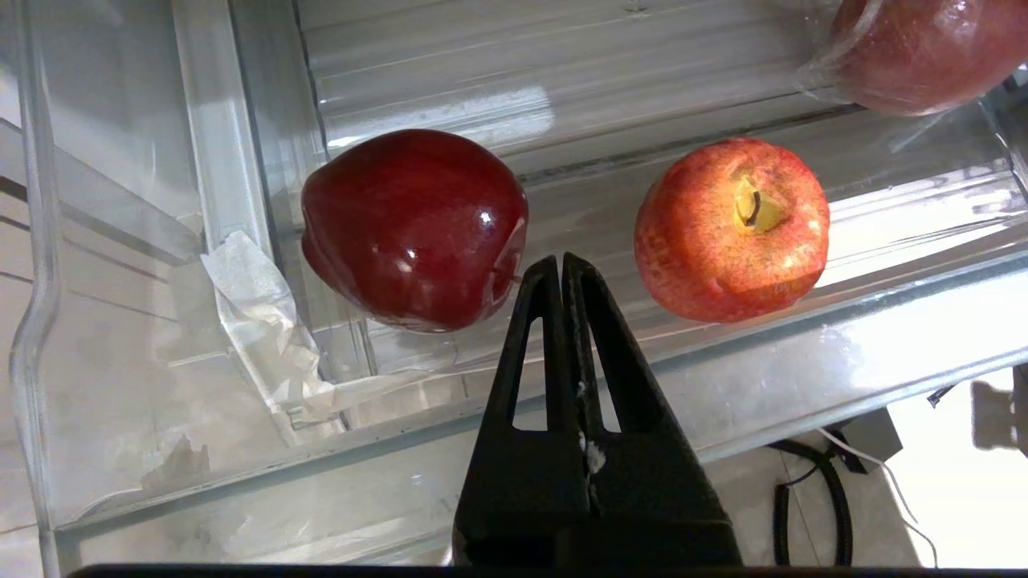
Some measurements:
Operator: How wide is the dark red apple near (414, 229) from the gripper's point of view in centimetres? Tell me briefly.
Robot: About 8.5 centimeters across.
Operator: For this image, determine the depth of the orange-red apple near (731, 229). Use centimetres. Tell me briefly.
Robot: Depth: 19.0 centimeters.
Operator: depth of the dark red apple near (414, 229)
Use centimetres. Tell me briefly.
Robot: Its depth is about 18.2 centimeters.
